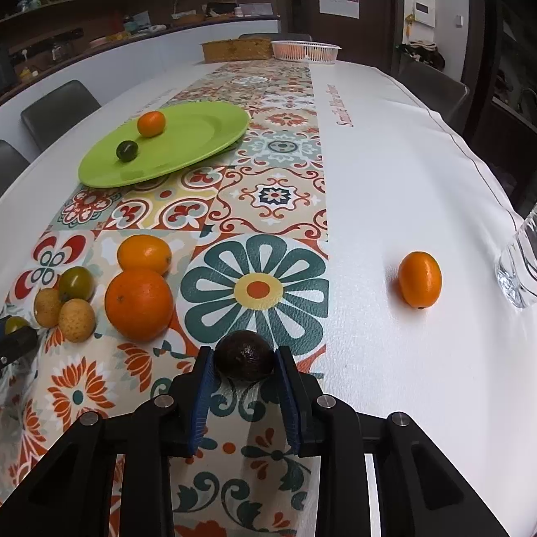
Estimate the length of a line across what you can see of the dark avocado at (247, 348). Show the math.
Physical span ≈ 2.4 cm
Edges: (237, 379), (253, 331)
Span in the image = √((253 - 237)² + (379 - 331)²) = 51 px
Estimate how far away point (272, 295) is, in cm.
15.0
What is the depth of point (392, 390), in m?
0.113
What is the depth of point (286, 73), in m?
0.477
